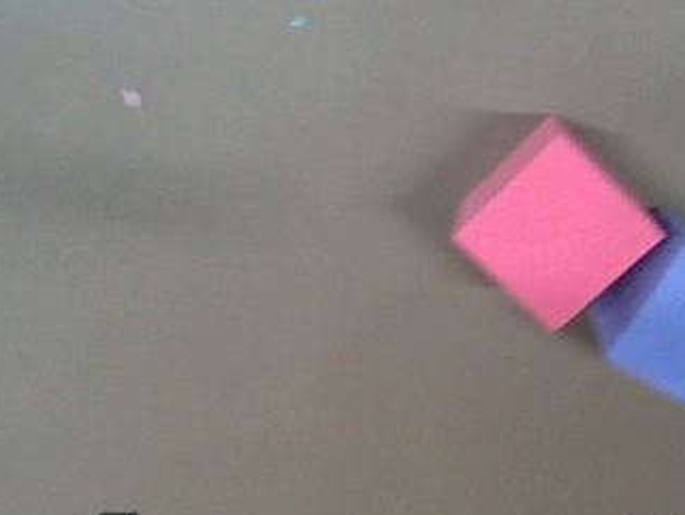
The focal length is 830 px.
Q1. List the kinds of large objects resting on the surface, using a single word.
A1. Blocks

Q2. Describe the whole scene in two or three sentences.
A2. A pinkish-red block sits on a plain grey-brown surface, right beside a blue block that is cut off by the right edge of the view. Two tiny specks, one pale pink and one teal, lie on the otherwise bare surface toward the upper left.

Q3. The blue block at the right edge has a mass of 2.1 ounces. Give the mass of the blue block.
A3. 2.1 ounces

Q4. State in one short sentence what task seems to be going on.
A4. The robot seems to be handling or arranging coloured blocks.

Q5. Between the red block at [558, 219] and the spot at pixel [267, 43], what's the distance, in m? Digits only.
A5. 0.158

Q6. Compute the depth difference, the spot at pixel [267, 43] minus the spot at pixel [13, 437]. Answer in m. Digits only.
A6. -0.095

